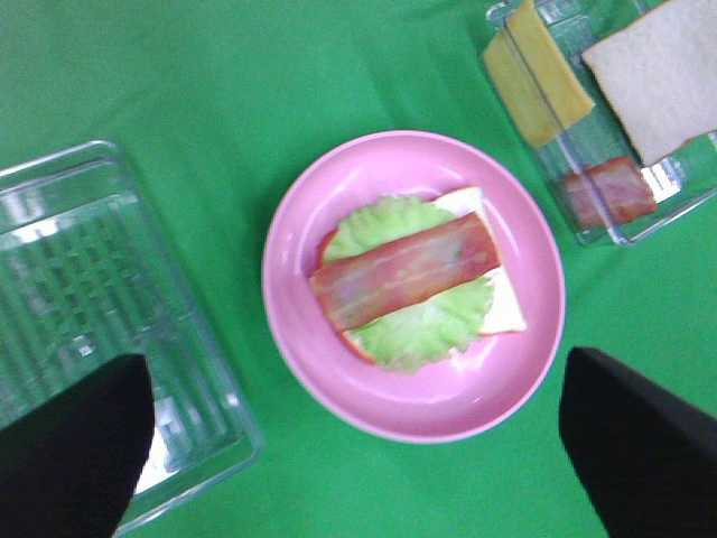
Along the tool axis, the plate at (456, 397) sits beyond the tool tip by 21.4 cm.
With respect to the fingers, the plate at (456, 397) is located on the right.
